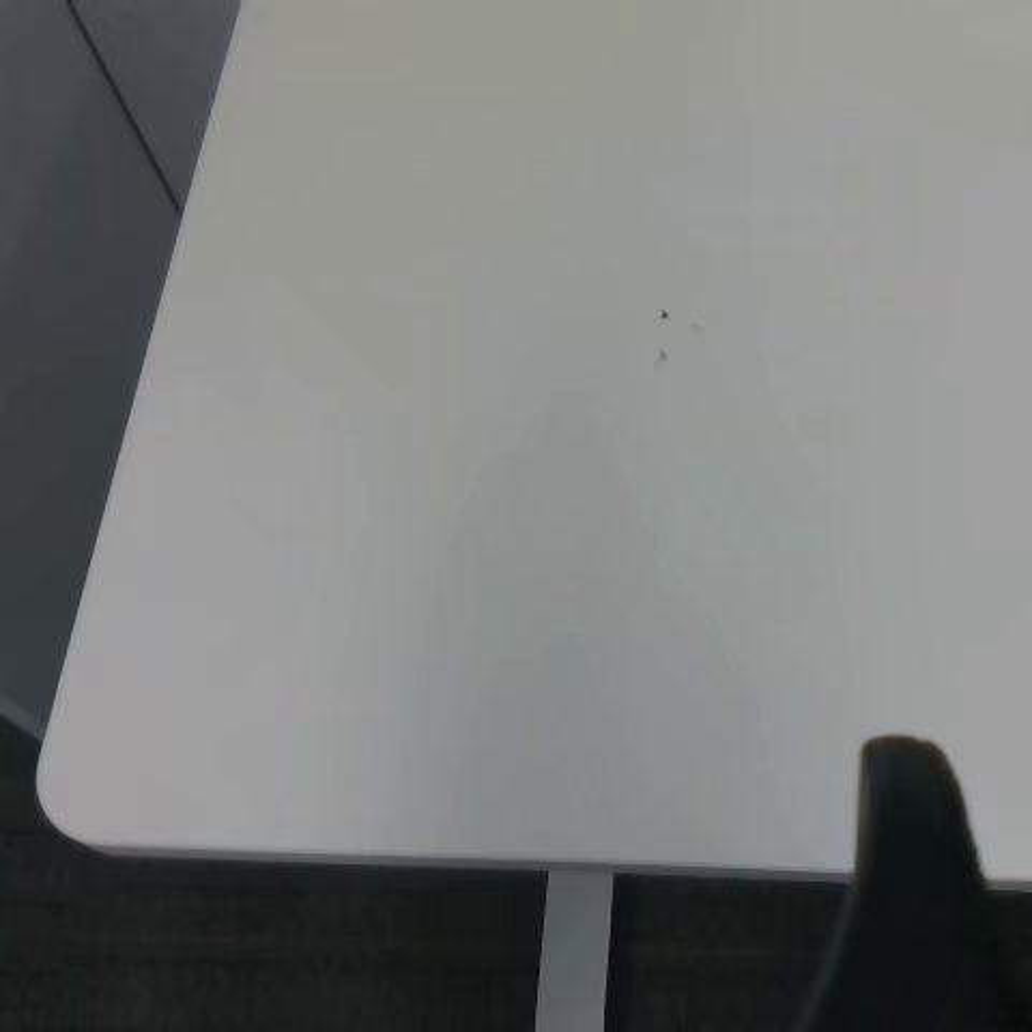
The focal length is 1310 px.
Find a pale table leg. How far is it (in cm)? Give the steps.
Pixel: (566, 1000)
Edges: (542, 950), (607, 954)
Size in pixels = √((607 - 542)² + (954 - 950)²) = 65 px
Actual size ≈ 5.8 cm
Depth = focal length · actual size / size in pixels = 1310 · 5.8 / 65 = 116.9 cm
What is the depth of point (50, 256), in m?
0.920
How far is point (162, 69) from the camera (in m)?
0.969
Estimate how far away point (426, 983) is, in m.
1.196
